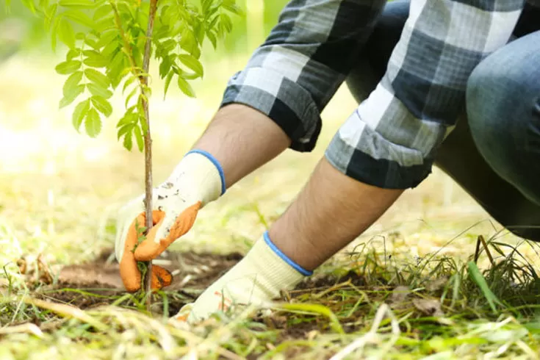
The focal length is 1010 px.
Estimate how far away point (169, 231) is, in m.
1.33
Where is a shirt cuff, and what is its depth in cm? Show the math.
Pixel: (377, 166)
Edge pixels: (325, 153), (427, 176)
Size in pixels = √((427 − 325)² + (176 − 153)²) = 105 px
Actual size ≈ 13.3 cm
Depth = focal length × actual size / size in pixels = 1010 × 13.3 / 105 = 127.9 cm
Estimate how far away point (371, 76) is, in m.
1.62
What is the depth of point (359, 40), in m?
1.55
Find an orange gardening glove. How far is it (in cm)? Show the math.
Pixel: (166, 217)
Edge pixels: (120, 275), (211, 156)
Size in pixels = √((211 − 120)² + (275 − 156)²) = 150 px
Actual size ≈ 20.3 cm
Depth = focal length × actual size / size in pixels = 1010 × 20.3 / 150 = 136.7 cm
